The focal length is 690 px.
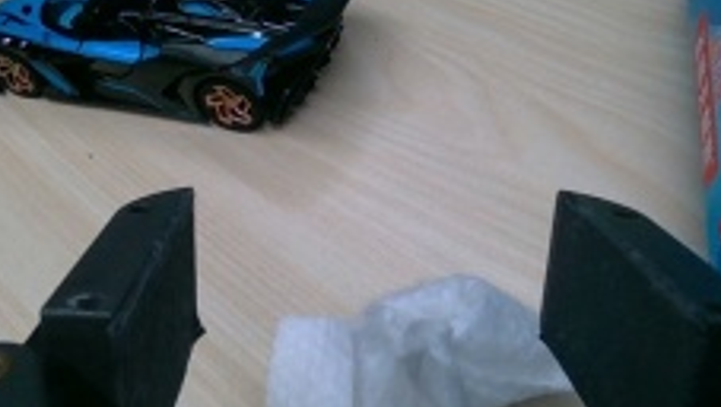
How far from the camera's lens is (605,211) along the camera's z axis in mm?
93

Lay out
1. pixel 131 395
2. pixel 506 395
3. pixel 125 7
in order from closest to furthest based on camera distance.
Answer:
1. pixel 131 395
2. pixel 506 395
3. pixel 125 7

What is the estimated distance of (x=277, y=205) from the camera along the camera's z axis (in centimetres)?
20.4

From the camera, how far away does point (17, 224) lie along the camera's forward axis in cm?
20.8

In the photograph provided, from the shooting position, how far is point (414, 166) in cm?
20.9

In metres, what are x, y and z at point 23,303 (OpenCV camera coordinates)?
(-0.095, 0.028, 0.188)

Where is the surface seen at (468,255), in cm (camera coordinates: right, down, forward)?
(2.8, 1.4, 18.7)

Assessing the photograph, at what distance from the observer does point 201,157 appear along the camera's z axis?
0.22 meters

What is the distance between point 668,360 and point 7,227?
195 millimetres

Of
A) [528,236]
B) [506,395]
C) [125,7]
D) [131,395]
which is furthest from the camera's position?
[125,7]

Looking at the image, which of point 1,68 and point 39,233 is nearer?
point 39,233

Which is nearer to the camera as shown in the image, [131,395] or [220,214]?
[131,395]

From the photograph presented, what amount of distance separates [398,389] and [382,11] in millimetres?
158

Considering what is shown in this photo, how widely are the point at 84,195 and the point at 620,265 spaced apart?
0.18 m

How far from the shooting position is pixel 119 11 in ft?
0.77

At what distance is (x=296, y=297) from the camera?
0.600 feet

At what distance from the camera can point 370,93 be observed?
0.23m

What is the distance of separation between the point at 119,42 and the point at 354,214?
0.10 m

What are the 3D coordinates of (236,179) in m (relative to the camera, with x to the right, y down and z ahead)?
(-0.039, -0.007, 0.212)

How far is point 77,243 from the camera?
0.659 ft

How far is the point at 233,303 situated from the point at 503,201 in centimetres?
8.0

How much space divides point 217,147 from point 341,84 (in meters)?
0.05

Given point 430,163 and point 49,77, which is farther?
point 49,77
